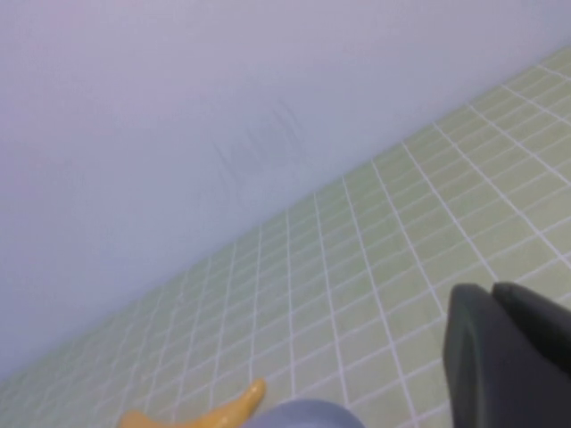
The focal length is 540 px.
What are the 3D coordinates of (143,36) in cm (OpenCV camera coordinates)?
(-19.8, -26.7, 76.7)

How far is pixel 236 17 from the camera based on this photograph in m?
0.764

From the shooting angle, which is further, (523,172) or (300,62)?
(300,62)

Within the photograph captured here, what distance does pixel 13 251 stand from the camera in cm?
91.1

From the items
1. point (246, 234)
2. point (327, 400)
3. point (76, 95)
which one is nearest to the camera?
point (327, 400)

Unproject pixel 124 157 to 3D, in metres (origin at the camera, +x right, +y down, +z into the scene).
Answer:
(-0.248, -0.107, 0.845)

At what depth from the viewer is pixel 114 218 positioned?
89.4 cm

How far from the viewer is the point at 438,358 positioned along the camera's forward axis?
430 mm

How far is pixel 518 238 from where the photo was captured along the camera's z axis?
49.6cm

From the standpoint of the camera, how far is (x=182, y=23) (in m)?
0.762

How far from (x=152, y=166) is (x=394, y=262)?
1.459 ft

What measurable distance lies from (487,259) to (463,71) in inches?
17.01

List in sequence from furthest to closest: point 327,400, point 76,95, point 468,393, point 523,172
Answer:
point 76,95 → point 523,172 → point 327,400 → point 468,393

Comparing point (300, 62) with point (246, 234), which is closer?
point (300, 62)

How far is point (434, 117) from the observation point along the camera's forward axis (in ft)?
2.800

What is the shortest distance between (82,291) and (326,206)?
458 mm

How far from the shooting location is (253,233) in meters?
0.938

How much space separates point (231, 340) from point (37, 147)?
0.438 metres

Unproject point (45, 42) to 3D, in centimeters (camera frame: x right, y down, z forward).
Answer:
(-33.4, -25.7, 76.3)

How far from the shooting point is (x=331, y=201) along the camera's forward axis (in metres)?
0.849

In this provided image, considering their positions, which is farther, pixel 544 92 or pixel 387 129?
pixel 387 129

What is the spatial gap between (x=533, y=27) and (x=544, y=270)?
0.514 metres

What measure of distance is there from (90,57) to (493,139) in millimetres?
563
